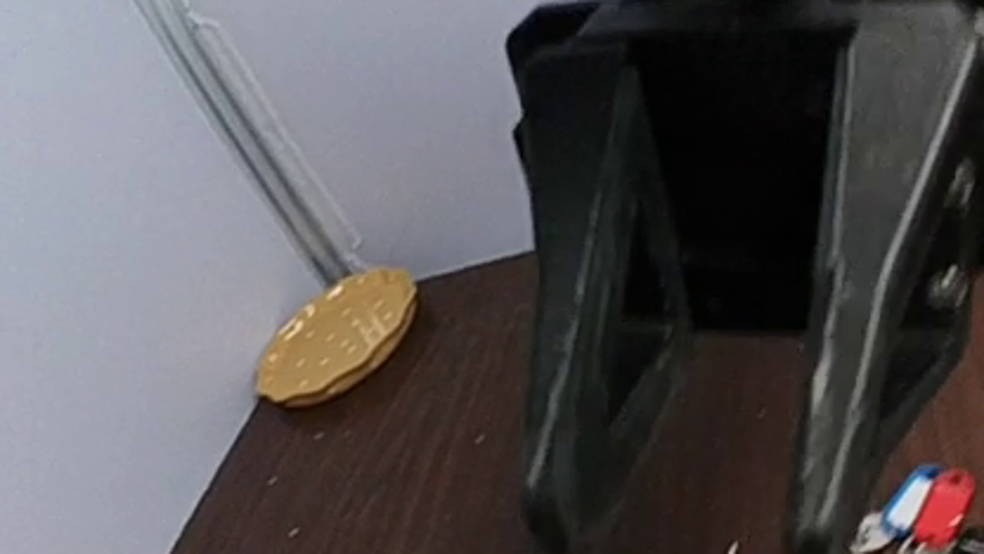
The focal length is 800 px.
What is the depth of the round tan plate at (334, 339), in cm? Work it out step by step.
Real span ≈ 19.3 cm
Edge pixels: (268, 400), (411, 276)
Span in pixels = √((411 − 268)² + (400 − 276)²) = 189 px
Distance from the camera = focal length × real span ÷ span in pixels = 800 × 19.3 ÷ 189 = 81.7 cm
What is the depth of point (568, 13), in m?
0.146
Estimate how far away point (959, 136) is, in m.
0.101
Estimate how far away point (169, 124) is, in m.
0.733
